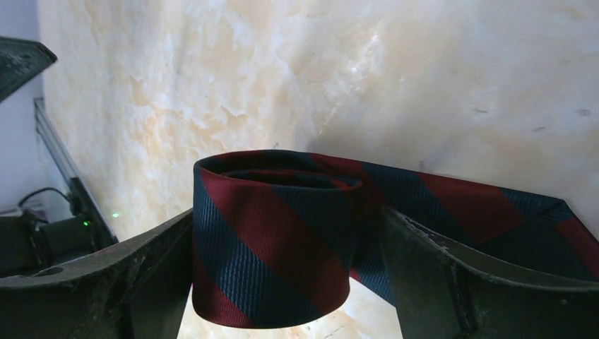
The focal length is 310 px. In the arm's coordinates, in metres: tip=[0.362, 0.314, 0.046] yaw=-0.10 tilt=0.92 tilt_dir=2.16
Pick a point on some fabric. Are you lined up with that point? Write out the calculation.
Fabric: at (287, 204)
Going straight down, the gripper lands at: (328, 199)
Offset right in the image ≈ 0.025 m (measured in the arm's xy plane; from this camera angle, the point appears left of the landing spot)
Offset up in the image ≈ 0.018 m
Image right, in the arm's axes = (cos(yaw), sin(yaw)) = (cos(-0.10), sin(-0.10)) = (0.995, -0.100)
Image up, in the arm's axes = (-sin(yaw), cos(yaw)) = (0.100, 0.995)
Move = offset right × image right + offset up × image up = 0.025 × (0.995, -0.100) + 0.018 × (0.100, 0.995) = (0.027, 0.015) m
Goal = tip + move = (0.362, 0.314) + (0.027, 0.015) = (0.389, 0.329) m
Distance to move = √(0.027² + 0.015²) = 0.031 m
Lined up (within 0.02 m)? 0.031 ≥ 0.02, so no
